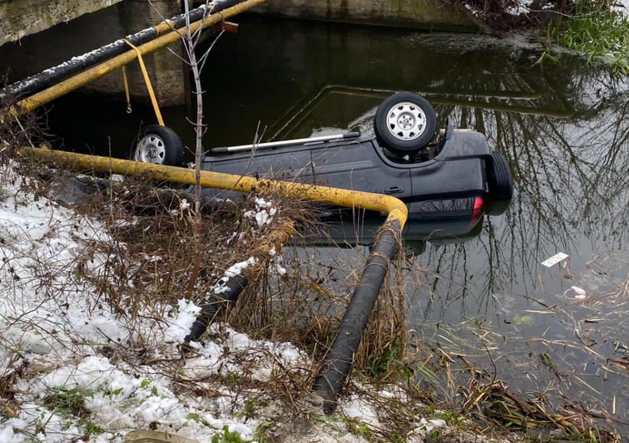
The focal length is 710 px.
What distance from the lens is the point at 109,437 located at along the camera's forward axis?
2874 mm

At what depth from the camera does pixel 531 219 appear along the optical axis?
708 cm

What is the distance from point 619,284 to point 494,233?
1.31 meters

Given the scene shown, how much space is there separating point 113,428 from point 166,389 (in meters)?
0.33

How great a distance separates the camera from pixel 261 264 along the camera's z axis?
3.88 m

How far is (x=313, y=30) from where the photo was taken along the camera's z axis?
14007 millimetres

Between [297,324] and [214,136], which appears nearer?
[297,324]

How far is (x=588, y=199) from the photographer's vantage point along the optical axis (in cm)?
753

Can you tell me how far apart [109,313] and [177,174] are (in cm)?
189

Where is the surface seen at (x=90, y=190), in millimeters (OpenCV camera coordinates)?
(-1575, -221, 4971)

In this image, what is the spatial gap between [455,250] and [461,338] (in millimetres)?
1537

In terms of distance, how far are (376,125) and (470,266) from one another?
1504 millimetres

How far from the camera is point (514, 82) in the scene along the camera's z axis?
441 inches

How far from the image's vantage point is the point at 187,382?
3283 millimetres

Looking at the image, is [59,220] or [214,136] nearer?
[59,220]

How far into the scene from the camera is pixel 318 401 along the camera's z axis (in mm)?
3301

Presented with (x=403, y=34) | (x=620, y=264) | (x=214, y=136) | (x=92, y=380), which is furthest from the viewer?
(x=403, y=34)

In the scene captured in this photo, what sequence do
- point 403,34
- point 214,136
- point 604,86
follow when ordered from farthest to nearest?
1. point 403,34
2. point 604,86
3. point 214,136

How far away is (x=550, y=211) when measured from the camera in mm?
7244

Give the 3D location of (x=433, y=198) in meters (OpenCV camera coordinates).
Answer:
(1.07, -0.21, 6.42)

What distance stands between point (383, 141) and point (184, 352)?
351cm

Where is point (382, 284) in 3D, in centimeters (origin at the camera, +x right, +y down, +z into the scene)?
(37, 35, 390)

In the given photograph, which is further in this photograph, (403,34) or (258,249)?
(403,34)
